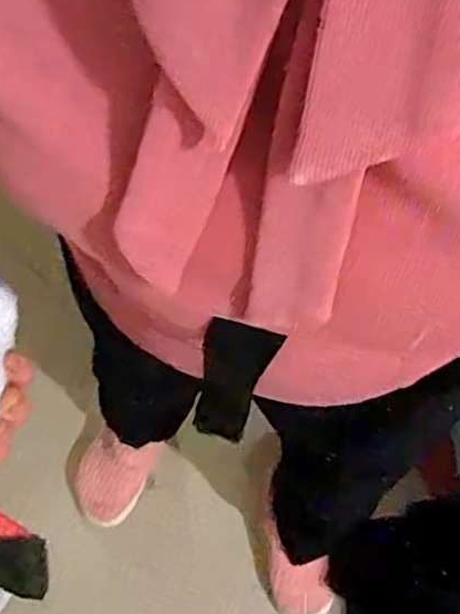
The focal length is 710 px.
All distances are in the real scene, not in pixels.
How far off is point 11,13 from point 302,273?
0.114m

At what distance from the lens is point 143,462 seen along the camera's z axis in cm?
120.4

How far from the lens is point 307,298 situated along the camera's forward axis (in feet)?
0.753

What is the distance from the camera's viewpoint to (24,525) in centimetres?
117.6

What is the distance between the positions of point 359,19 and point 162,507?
1142mm

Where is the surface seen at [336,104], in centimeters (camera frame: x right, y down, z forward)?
(2.5, -4.8, 16.9)

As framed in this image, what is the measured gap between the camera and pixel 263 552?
1165 millimetres

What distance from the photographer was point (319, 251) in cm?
21.5

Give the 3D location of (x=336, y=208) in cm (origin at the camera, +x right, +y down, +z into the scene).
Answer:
(3.0, -2.8, 20.1)

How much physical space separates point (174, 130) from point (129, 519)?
1.087 metres

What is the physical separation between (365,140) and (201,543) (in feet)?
3.659

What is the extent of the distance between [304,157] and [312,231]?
3.2cm

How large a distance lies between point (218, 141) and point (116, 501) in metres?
1.065

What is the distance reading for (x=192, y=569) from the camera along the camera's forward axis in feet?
3.861

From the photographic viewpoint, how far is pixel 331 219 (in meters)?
0.205

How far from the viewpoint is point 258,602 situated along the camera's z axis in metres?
1.157

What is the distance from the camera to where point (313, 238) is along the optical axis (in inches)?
8.36

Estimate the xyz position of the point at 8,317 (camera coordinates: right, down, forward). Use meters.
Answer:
(-0.119, 0.005, 0.381)
